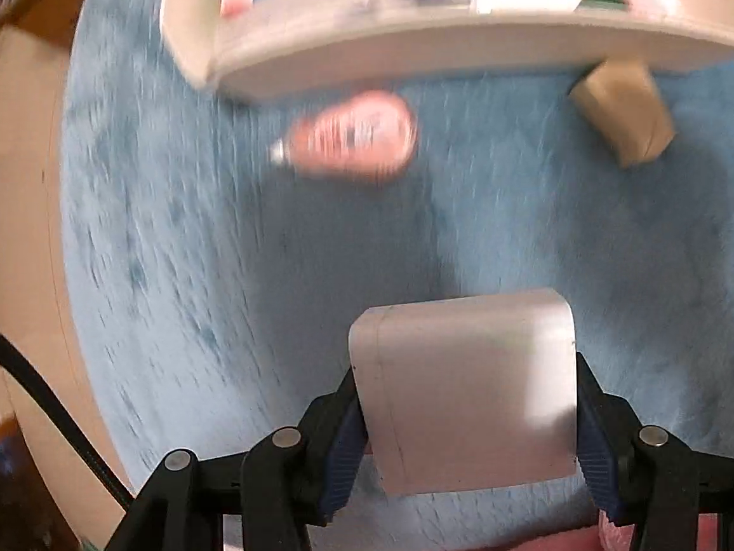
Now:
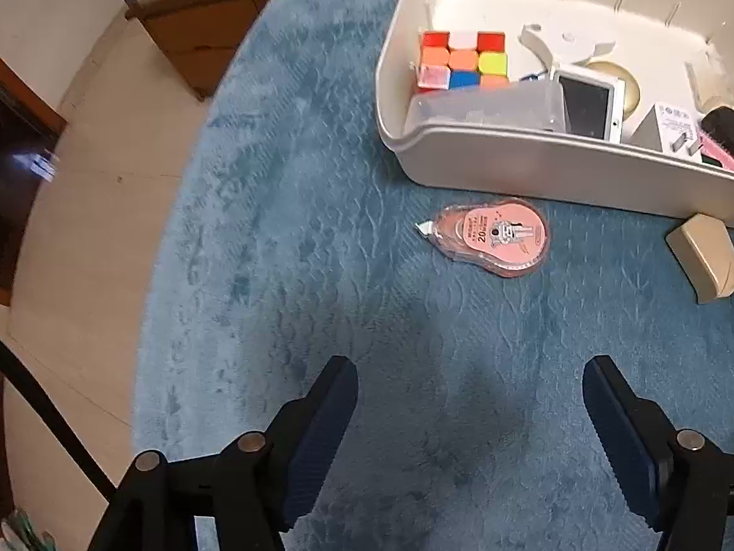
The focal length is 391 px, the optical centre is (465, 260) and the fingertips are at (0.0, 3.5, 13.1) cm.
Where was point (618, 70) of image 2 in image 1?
out of view
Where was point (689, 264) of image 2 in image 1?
[602, 123]
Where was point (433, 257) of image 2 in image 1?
[296, 179]
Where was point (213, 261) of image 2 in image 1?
[107, 257]
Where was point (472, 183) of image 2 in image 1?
[319, 88]
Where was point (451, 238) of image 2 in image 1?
[306, 156]
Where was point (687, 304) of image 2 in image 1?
[608, 168]
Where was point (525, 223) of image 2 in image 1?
[385, 118]
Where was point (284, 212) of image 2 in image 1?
[149, 183]
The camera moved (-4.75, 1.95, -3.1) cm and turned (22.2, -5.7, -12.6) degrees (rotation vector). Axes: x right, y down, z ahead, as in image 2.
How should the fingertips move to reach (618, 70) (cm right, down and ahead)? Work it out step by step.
Same point in image 1: out of view, so can't triangulate
Estimated depth ≈ 26.1 cm
Right of the camera ≈ 11.9 cm
Down from the camera ≈ -14.8 cm
Offset = (right, down, depth) - fingertips = (11.9, -14.8, 26.1) - (0.0, 3.5, 13.1) = (11.9, -18.3, 13.0) cm
Between the fingers? no
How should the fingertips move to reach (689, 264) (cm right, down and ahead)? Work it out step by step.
Same point in image 1: (602, 123)
Lens distortion: too large to triangulate
Estimated depth ≈ 23.2 cm
Right of the camera ≈ 15.1 cm
Down from the camera ≈ 0.3 cm
Offset = (right, down, depth) - fingertips = (15.1, 0.3, 23.2) - (0.0, 3.5, 13.1) = (15.1, -3.2, 10.1) cm
Between the fingers? no
